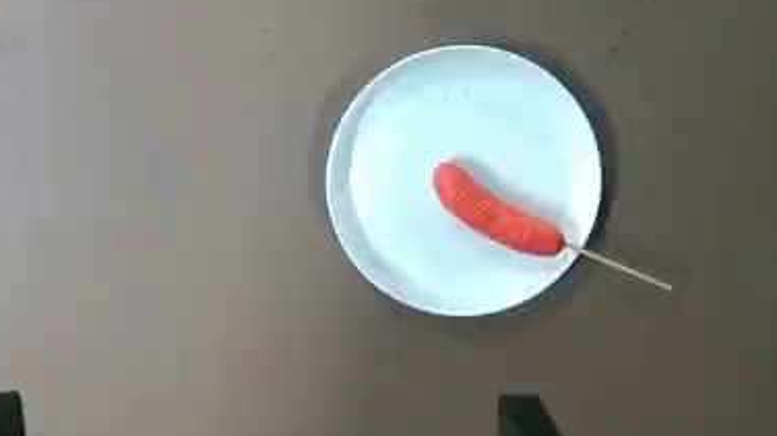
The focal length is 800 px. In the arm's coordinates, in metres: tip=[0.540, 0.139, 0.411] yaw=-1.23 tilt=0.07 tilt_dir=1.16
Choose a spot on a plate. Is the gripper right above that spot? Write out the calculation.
Plate: pixel (401, 170)
Spot straight below the gripper: (331, 163)
Error right in the image ≈ 0.049 m
Error up in the image ≈ -0.006 m
Image right, in the arm's axes = (cos(yaw), sin(yaw)) = (cos(-1.23), sin(-1.23)) = (0.334, -0.942)
Image up, in the arm's axes = (-sin(yaw), cos(yaw)) = (0.942, 0.334)
Move = error right × image right + error up × image up = 0.049 × (0.334, -0.942) + (-0.006) × (0.942, 0.334) = (0.011, -0.048) m
Target = tip + move = (0.540, 0.139) + (0.011, -0.048) = (0.551, 0.091) m
Distance to move = √(0.011² + (-0.048)²) = 0.049 m
Lined up (within 0.02 m)? 0.049 ≥ 0.02, so no
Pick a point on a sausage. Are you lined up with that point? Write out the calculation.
Sausage: pixel (494, 213)
Spot straight below the gripper: (331, 163)
Error right in the image ≈ 0.109 m
Error up in the image ≈ -0.032 m
Image right, in the arm's axes = (cos(yaw), sin(yaw)) = (cos(-1.23), sin(-1.23)) = (0.334, -0.942)
Image up, in the arm's axes = (-sin(yaw), cos(yaw)) = (0.942, 0.334)
Move = error right × image right + error up × image up = 0.109 × (0.334, -0.942) + (-0.032) × (0.942, 0.334) = (0.006, -0.113) m
Target = tip + move = (0.540, 0.139) + (0.006, -0.113) = (0.546, 0.026) m
Distance to move = √(0.006² + (-0.113)²) = 0.113 m
Lined up (within 0.02 m)? 0.113 ≥ 0.02, so no
